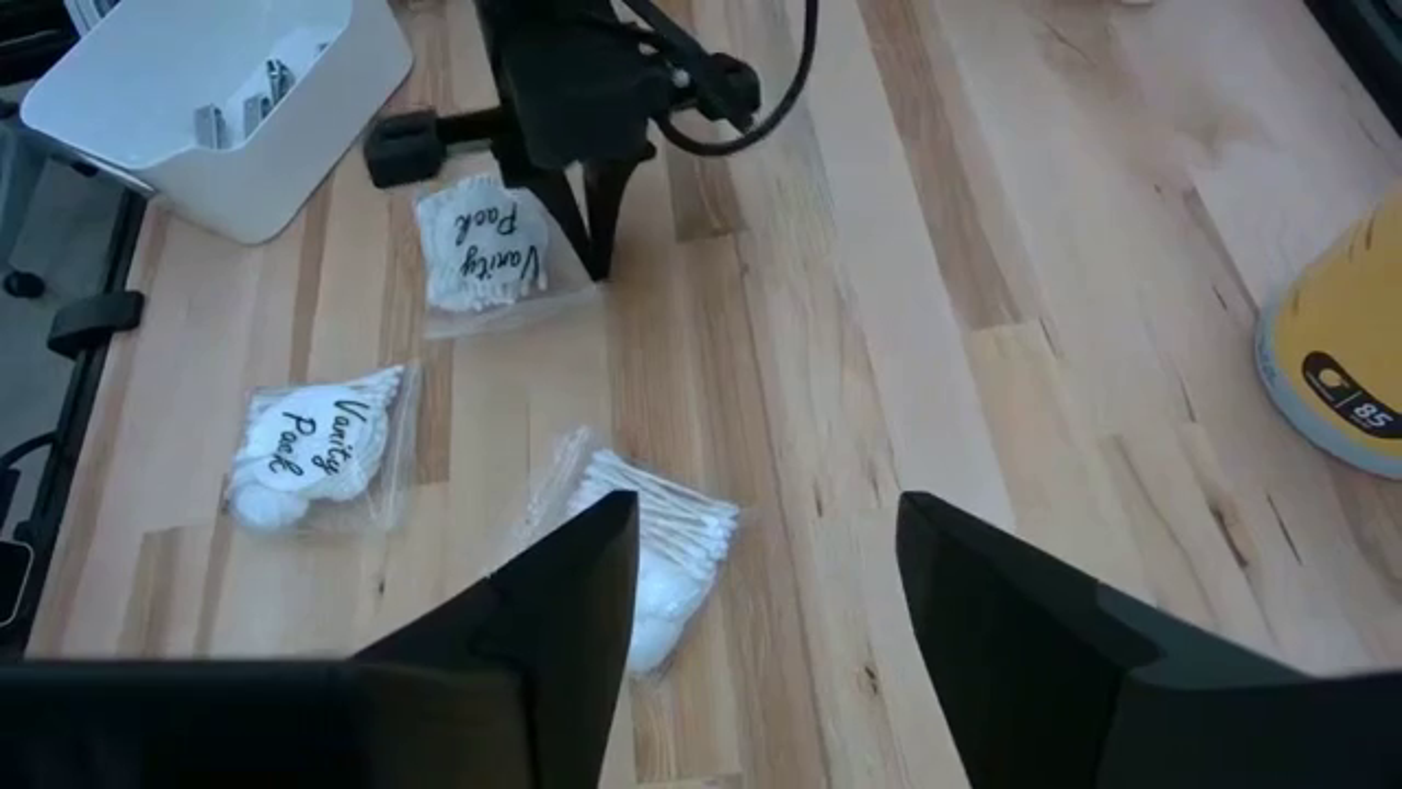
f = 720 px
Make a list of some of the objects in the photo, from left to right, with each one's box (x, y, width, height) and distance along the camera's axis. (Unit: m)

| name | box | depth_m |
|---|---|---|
| white plastic bin | [22, 0, 390, 243] | 0.445 |
| clear plastic vanity pack | [223, 364, 198, 171] | 0.347 |
| clear plastic vanity pack | [504, 427, 241, 248] | 0.309 |
| yellow canister | [1255, 191, 147, 287] | 0.270 |

